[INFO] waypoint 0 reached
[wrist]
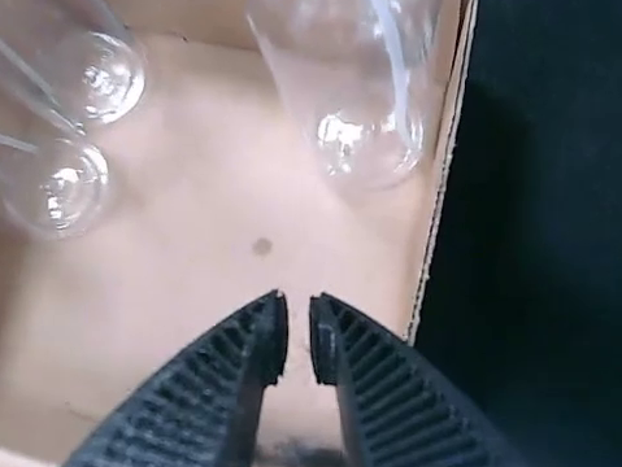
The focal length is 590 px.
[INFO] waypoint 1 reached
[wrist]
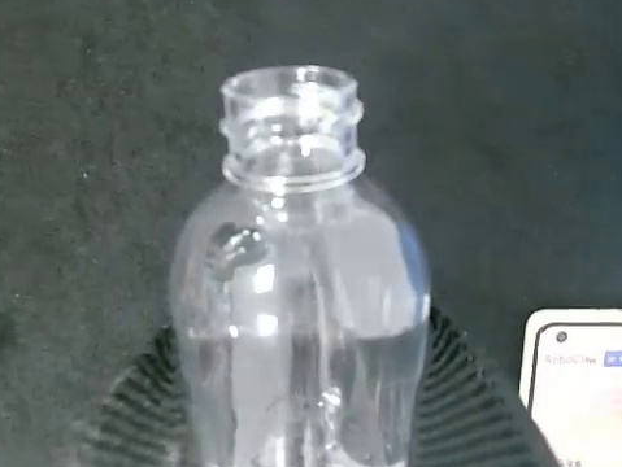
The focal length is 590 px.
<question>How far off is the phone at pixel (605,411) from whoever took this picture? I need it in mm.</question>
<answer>250</answer>
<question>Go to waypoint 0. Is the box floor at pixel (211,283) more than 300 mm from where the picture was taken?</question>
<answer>No</answer>
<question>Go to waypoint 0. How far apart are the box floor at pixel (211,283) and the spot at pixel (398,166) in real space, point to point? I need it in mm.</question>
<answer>73</answer>
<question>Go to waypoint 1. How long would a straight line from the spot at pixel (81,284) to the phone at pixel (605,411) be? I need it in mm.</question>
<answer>220</answer>
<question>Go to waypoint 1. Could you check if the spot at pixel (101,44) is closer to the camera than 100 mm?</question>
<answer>No</answer>
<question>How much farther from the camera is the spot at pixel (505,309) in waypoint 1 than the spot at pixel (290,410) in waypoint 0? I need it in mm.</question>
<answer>58</answer>
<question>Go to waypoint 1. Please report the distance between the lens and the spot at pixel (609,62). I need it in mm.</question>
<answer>234</answer>
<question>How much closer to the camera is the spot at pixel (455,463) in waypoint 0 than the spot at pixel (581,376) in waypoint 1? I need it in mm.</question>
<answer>160</answer>
